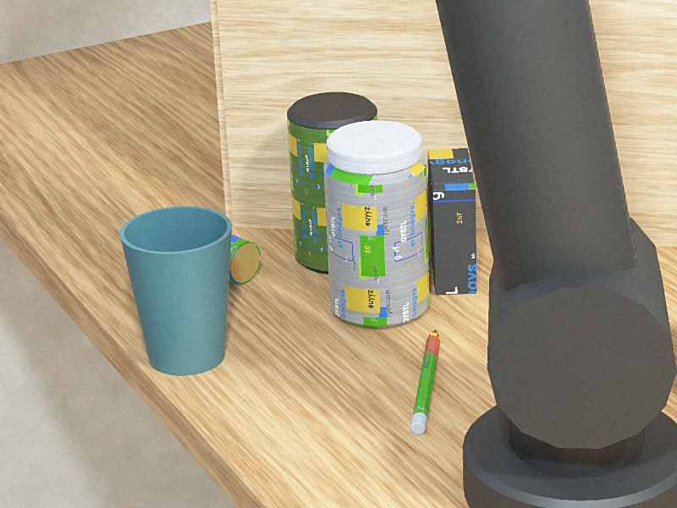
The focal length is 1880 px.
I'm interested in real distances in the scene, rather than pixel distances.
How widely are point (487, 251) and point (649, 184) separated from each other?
5.13 inches

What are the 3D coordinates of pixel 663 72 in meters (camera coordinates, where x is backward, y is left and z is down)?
(-1.353, -0.234, -0.130)

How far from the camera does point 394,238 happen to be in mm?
1277

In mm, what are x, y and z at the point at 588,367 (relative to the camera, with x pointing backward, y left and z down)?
(-1018, -135, 61)

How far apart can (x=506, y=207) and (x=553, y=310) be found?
0.060 m

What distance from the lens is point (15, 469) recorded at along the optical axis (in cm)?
201.9

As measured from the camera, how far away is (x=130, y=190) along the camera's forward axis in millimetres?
1546

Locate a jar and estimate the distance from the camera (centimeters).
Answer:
[377,224], 127.0 centimeters

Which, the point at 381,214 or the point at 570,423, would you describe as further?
the point at 381,214

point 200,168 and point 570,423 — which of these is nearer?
point 570,423

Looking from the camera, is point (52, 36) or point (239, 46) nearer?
point (239, 46)

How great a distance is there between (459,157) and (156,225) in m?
0.237

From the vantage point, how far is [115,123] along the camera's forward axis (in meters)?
1.684

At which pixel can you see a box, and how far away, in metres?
(452,221), 1.329 metres

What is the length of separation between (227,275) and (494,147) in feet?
1.018

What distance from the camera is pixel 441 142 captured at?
4.626ft

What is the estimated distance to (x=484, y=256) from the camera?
140.9 centimetres

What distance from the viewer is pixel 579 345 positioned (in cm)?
101.2

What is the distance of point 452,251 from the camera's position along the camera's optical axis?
4.394 feet
